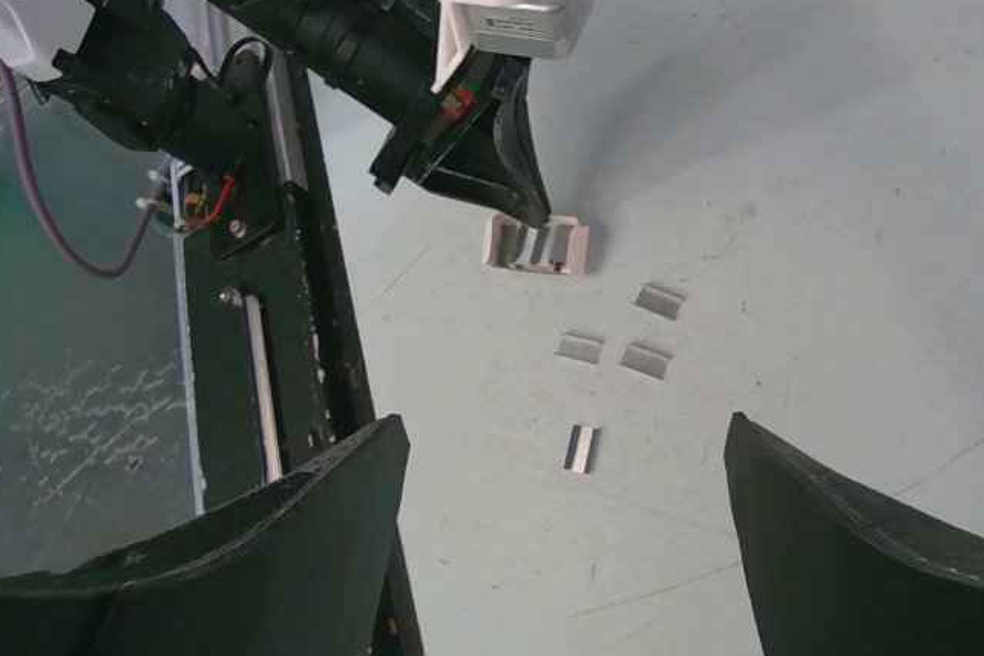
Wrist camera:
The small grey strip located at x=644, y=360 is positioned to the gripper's right.
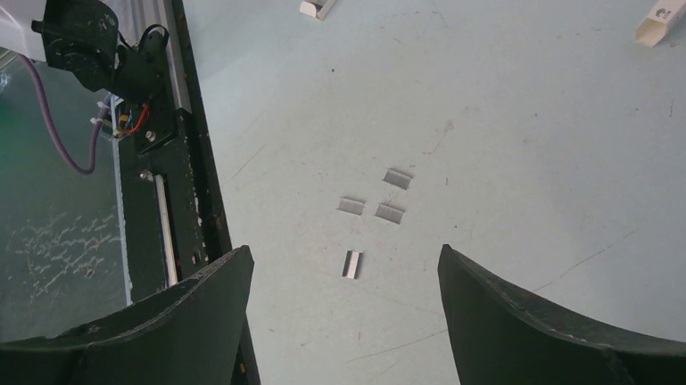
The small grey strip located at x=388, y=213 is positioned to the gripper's right.
